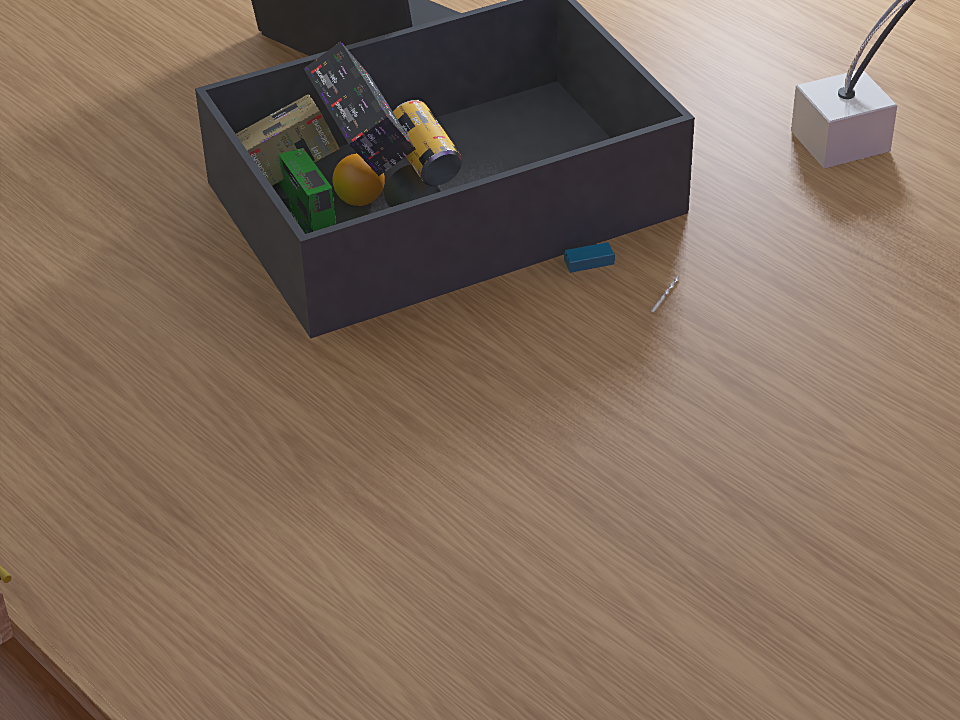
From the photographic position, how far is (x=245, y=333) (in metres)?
2.704

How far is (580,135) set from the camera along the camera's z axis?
3029 mm

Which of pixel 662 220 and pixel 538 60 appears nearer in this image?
pixel 662 220

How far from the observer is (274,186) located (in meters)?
2.899

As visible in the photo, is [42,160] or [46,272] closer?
[46,272]

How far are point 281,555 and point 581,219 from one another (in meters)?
0.704

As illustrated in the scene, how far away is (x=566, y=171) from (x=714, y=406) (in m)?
0.399

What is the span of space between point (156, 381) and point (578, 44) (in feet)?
2.848

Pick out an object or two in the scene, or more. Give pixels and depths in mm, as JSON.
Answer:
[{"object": "box", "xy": [288, 136], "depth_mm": 2842}]

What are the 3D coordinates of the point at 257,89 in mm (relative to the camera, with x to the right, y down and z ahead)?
(-326, -397, 2885)

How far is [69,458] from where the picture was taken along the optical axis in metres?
2.530

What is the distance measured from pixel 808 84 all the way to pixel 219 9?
1.015 m

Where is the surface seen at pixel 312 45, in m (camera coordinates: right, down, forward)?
(-0.271, -0.509, 3.182)

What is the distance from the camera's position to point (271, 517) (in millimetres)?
2446

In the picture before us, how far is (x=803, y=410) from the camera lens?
8.432 feet

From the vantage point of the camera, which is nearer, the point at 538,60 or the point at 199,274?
the point at 199,274

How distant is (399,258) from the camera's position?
267.8 cm

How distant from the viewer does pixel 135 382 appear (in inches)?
103.73
